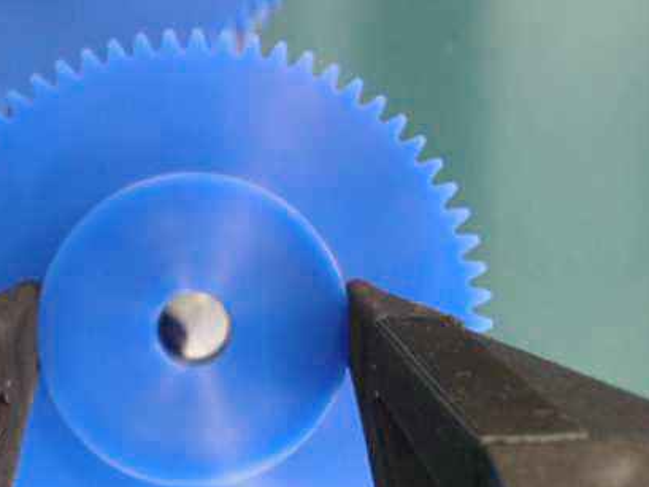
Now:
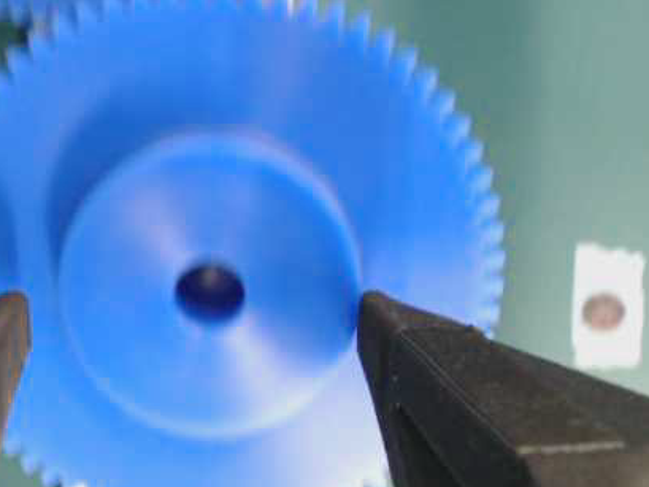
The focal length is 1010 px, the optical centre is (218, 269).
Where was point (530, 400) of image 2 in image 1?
on the gripper
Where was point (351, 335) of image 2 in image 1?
moved
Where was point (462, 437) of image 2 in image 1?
on the gripper
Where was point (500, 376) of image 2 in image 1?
on the gripper
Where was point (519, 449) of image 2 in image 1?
on the gripper
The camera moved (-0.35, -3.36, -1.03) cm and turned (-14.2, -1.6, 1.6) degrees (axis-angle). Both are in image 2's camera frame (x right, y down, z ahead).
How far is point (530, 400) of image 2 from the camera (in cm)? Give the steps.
In image 1: it moves with the camera, so can't triangulate
Depth ≈ 10.5 cm
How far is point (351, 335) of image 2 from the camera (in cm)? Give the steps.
In image 1: it moved, so can't triangulate
Depth ≈ 16.1 cm
